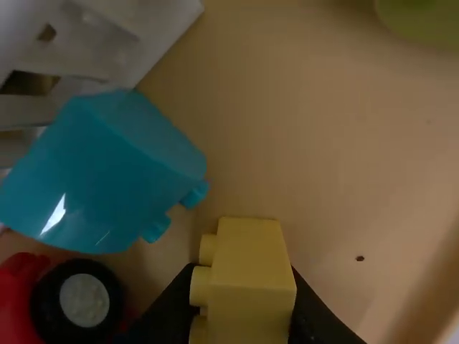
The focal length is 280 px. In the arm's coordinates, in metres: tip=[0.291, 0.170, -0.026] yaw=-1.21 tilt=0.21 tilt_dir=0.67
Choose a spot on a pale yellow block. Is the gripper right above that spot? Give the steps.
Pale yellow block: at (251, 280)
Where the gripper would land: (237, 276)
Error right in the image ≈ 0.005 m
Error up in the image ≈ 0.018 m
Image right, in the arm's axes = (cos(yaw), sin(yaw)) = (cos(-1.21), sin(-1.21)) = (0.353, -0.936)
Image up, in the arm's axes = (-sin(yaw), cos(yaw)) = (0.936, 0.353)
Move = error right * image right + error up * image up = 0.005 * (0.353, -0.936) + 0.018 * (0.936, 0.353) = (0.019, 0.002) m
Target = tip + move = (0.291, 0.170) + (0.019, 0.002) = (0.310, 0.172) m
Length of the move = sqrt(0.019^2 + 0.002^2) = 0.019 m
Lined up (within 0.02 m)? 0.019 < 0.02, so yes
